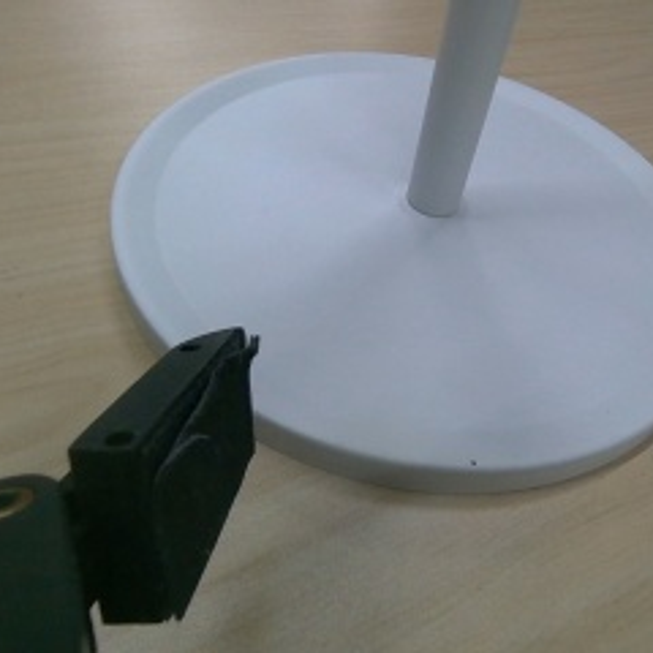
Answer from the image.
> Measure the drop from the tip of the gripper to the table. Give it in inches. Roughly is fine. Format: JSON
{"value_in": 2}
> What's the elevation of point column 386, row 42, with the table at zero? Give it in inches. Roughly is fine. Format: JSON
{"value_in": 0}
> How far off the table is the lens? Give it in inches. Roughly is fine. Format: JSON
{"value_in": 6}
